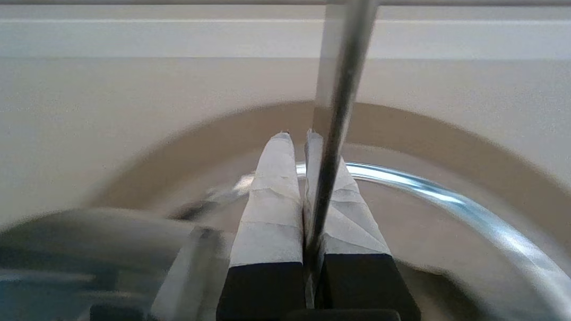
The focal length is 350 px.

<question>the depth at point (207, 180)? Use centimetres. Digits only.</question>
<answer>18</answer>
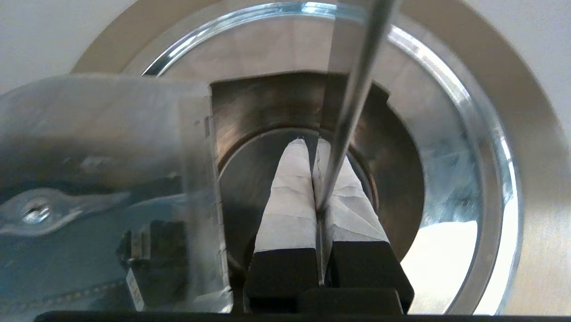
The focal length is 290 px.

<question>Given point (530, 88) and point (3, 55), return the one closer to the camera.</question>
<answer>point (530, 88)</answer>
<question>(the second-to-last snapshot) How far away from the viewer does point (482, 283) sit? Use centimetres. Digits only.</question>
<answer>15</answer>
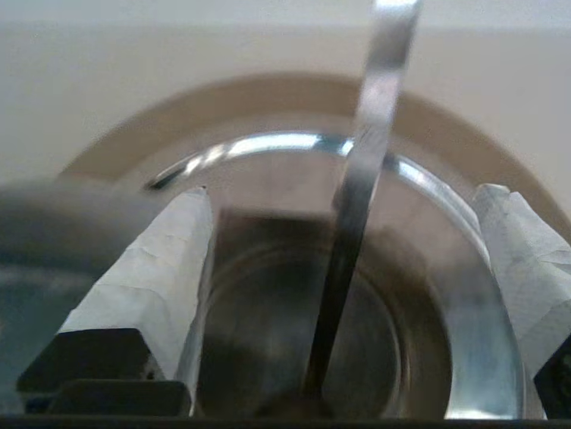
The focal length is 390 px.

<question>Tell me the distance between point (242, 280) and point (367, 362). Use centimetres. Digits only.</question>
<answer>7</answer>
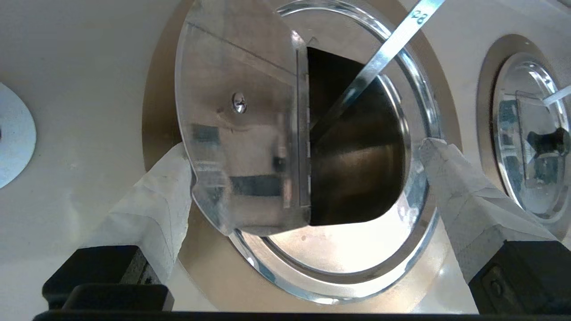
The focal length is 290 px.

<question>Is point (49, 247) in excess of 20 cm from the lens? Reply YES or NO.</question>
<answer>NO</answer>
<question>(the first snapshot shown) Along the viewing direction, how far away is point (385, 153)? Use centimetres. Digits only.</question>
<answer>18</answer>
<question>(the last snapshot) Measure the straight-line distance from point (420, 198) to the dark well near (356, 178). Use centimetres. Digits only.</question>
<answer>8</answer>
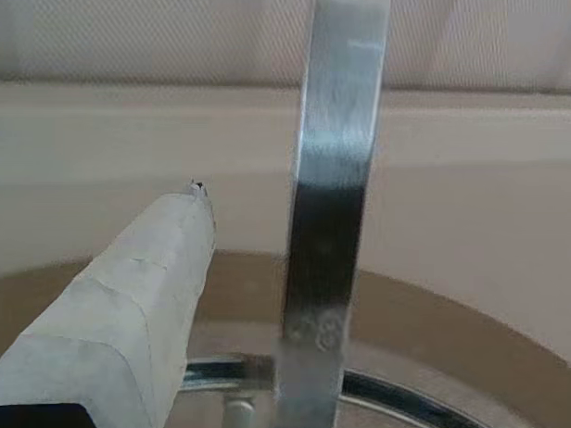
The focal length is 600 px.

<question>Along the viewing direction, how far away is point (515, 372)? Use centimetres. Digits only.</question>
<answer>18</answer>
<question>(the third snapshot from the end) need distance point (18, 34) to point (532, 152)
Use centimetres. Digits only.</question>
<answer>32</answer>
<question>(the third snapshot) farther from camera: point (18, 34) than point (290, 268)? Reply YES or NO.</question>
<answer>YES</answer>
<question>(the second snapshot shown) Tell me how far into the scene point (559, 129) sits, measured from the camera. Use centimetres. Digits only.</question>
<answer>15</answer>
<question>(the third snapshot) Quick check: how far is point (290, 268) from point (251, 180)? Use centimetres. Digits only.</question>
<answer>5</answer>
